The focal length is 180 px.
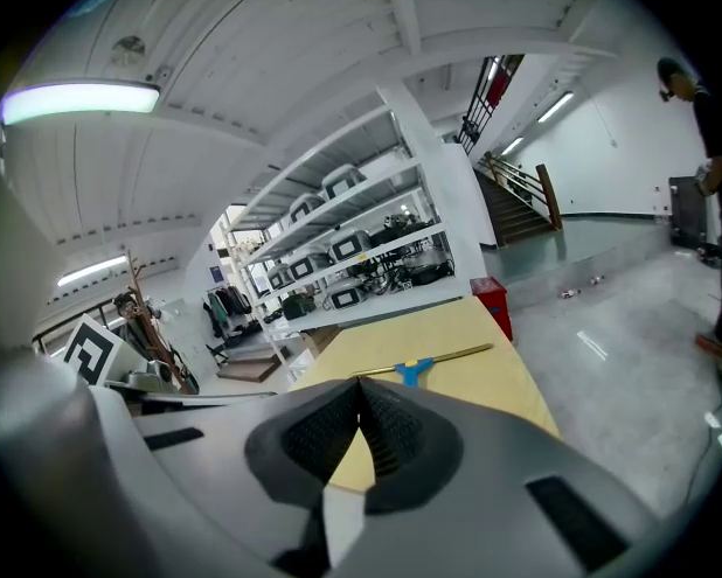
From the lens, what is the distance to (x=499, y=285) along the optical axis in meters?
1.032

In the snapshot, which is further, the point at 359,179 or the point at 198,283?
the point at 198,283

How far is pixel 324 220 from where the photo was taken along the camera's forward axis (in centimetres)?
145.1

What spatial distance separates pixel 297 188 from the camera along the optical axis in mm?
1491

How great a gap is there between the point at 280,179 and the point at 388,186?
0.848m

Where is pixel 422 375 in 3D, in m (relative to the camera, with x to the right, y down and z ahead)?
(0.130, 0.183, 0.341)

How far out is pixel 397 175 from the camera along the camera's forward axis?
3.501ft

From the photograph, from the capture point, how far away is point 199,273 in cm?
377.3

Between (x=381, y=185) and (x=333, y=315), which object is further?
(x=333, y=315)

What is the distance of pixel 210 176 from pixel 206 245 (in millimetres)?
3280

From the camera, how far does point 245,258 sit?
1592mm

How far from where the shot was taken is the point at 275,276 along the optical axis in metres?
1.797

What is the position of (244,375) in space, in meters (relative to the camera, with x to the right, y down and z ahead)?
(-1.838, 1.360, 2.319)

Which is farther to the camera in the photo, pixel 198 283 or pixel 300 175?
pixel 198 283

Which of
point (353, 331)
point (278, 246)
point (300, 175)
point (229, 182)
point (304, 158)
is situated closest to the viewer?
point (353, 331)

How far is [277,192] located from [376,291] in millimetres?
1298

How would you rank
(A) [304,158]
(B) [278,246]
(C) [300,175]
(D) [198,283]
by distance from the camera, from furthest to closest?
(D) [198,283], (B) [278,246], (C) [300,175], (A) [304,158]

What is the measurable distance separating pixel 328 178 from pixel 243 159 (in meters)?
1.631

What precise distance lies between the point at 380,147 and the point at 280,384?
2.787 meters

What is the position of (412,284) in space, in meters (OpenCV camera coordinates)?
(0.422, -0.038, 1.401)

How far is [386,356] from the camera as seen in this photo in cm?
47.2

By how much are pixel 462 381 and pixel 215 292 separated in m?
5.593

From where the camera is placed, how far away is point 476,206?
112.04 inches
